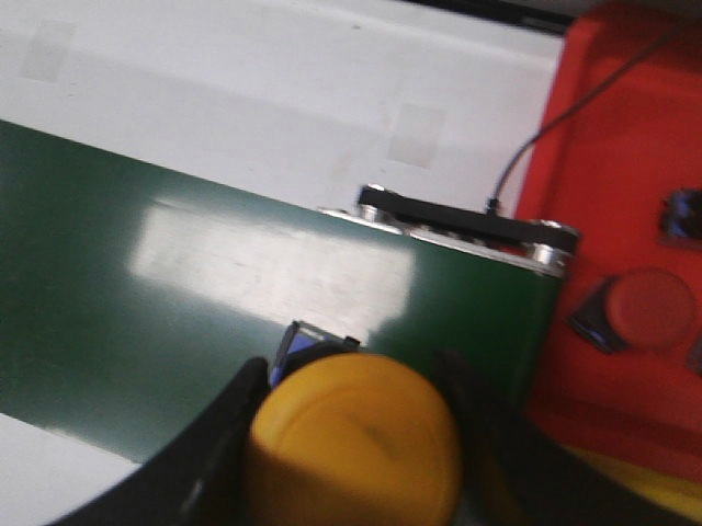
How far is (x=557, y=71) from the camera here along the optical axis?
0.319 meters

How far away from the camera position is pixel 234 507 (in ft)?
0.264

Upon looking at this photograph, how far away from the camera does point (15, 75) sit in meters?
0.395

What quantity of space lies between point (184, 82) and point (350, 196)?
0.476ft

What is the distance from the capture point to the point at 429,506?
8.4 centimetres

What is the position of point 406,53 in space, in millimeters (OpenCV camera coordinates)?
(39, -133, 364)

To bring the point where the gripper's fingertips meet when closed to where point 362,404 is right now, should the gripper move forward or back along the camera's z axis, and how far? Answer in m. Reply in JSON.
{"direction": "back", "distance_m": 0.028}

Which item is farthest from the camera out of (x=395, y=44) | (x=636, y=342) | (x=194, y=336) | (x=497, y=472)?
(x=395, y=44)

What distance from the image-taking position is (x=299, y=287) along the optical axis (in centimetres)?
27.4

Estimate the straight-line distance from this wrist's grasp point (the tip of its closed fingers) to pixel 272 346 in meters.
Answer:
0.161

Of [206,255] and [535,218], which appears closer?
[206,255]

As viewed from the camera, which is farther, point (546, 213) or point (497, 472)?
point (546, 213)

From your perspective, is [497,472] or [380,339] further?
[380,339]

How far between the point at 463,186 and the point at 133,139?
0.743ft

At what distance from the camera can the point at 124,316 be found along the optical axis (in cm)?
28.2

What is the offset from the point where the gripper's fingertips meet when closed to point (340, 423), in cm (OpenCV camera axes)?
(-0.4, -0.4, -3.0)

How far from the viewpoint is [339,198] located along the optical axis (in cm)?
35.1

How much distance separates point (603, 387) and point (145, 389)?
0.250 m

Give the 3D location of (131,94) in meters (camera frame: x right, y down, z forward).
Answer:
(-0.152, -0.109, 0.382)

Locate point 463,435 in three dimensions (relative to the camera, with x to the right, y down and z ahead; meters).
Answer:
(0.019, 0.031, 0.090)

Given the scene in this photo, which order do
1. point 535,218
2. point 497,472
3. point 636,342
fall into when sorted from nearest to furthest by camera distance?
point 497,472 → point 636,342 → point 535,218

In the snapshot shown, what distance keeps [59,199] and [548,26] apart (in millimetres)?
316

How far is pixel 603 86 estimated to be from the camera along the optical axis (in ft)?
1.078

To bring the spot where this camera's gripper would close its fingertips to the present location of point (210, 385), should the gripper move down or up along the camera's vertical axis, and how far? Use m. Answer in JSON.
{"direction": "down", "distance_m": 0.036}

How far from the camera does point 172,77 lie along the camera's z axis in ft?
1.252

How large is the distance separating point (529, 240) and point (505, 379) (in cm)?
6.8

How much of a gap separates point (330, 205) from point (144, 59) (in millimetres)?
175
